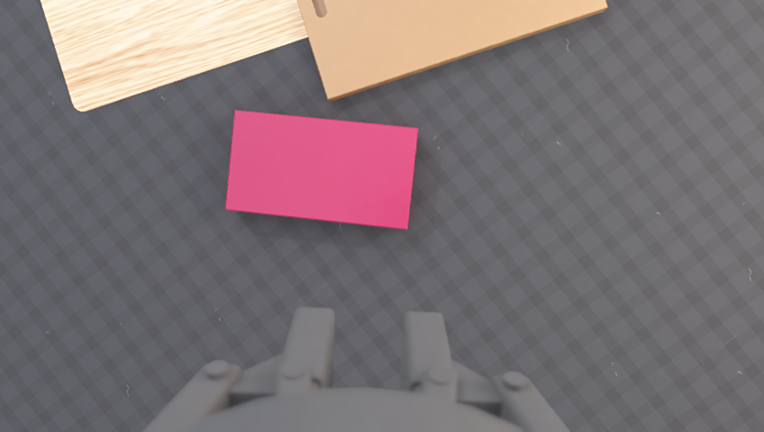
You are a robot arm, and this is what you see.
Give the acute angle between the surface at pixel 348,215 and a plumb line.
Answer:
About 90 degrees.
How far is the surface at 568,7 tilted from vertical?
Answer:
About 90 degrees.
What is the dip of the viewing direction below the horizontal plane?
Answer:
About 86 degrees.
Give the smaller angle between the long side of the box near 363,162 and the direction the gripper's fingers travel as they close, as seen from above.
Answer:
About 4 degrees.
